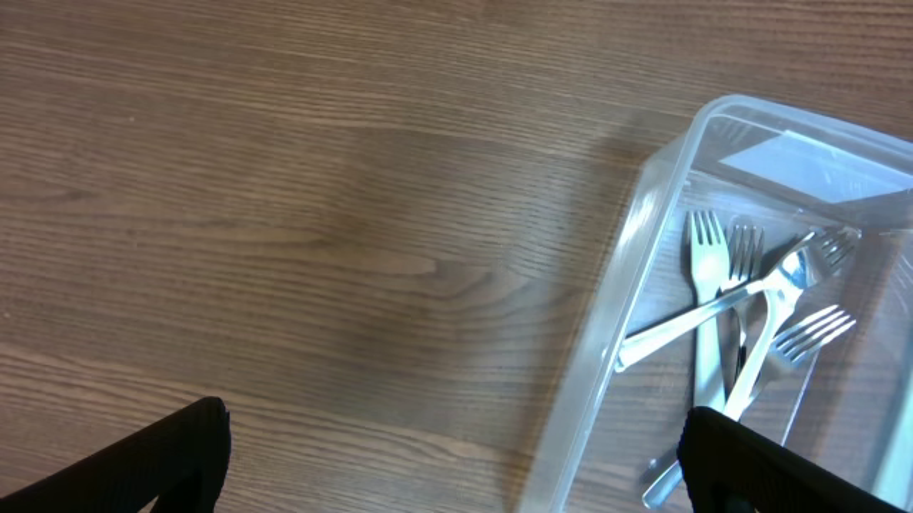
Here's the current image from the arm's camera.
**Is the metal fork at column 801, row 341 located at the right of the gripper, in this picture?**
yes

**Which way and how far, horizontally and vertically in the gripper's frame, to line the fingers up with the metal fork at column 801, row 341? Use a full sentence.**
The gripper should go 24.1 centimeters to the right and 12.3 centimeters down.

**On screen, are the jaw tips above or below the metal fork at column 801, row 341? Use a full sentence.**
In the picture, the jaw tips are below the metal fork at column 801, row 341.

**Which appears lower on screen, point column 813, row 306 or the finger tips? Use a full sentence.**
The finger tips are lower in the image.

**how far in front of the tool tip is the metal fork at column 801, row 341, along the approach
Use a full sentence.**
The axial distance from the jaws to the metal fork at column 801, row 341 is 19.5 centimeters.

